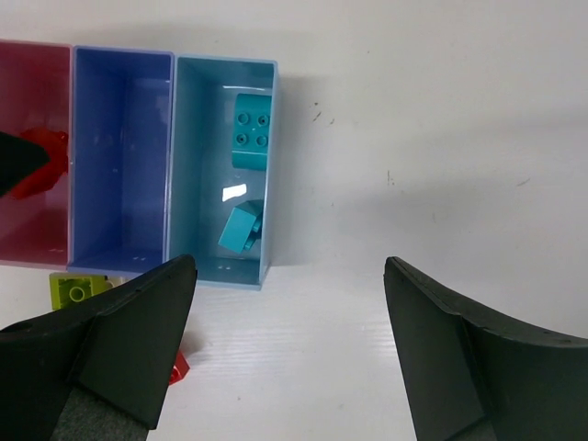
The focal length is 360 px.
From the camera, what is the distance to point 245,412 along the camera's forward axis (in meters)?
0.356

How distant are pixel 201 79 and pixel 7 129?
0.161m

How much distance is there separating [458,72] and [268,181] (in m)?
0.202

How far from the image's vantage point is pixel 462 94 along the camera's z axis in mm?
322

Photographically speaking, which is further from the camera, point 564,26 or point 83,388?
point 564,26

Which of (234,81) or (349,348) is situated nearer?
(234,81)

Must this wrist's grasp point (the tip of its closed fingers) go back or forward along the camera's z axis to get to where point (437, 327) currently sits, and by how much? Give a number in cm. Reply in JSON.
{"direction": "back", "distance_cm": 5.9}

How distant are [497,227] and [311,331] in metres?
0.199

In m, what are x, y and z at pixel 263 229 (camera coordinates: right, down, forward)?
(-0.029, 0.008, 0.267)

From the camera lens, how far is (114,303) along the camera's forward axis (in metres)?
0.093

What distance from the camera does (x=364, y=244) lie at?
0.337 metres

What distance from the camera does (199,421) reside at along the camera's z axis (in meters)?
0.358

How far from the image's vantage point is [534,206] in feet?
1.080

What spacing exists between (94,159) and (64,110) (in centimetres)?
8.0

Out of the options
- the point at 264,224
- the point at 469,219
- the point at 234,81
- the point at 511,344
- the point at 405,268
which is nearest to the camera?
the point at 511,344

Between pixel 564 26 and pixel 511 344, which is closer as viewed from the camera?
pixel 511 344

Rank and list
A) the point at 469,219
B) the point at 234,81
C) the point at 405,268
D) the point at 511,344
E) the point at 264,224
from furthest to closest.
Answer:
1. the point at 469,219
2. the point at 234,81
3. the point at 264,224
4. the point at 405,268
5. the point at 511,344

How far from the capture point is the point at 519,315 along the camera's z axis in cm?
33.9

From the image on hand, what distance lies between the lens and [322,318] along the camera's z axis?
344 mm

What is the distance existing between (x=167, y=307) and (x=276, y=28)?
11.15 inches

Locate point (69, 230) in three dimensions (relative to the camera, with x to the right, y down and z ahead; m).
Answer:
(-0.176, 0.009, 0.271)

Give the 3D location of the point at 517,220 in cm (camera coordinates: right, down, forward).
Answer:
(19.9, 0.2, 33.1)

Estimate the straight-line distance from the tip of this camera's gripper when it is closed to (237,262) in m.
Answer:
0.188

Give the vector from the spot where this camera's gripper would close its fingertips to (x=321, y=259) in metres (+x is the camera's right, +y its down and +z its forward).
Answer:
(0.024, 0.020, 0.190)

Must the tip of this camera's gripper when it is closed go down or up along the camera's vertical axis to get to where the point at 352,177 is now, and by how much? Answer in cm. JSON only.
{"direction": "up", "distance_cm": 5.6}

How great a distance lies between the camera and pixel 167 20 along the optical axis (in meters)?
0.322

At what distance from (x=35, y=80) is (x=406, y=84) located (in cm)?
32.6
